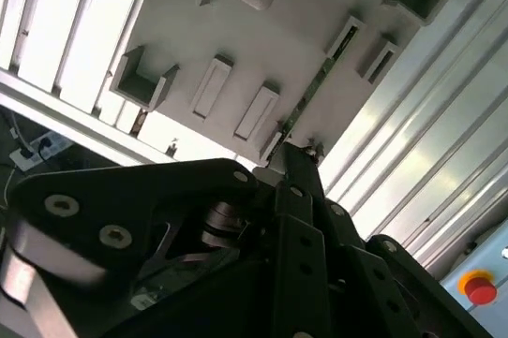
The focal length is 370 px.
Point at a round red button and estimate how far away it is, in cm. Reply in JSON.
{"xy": [481, 292], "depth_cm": 38.0}
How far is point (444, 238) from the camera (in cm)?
41.8
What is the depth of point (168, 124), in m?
0.36
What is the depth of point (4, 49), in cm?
32.8
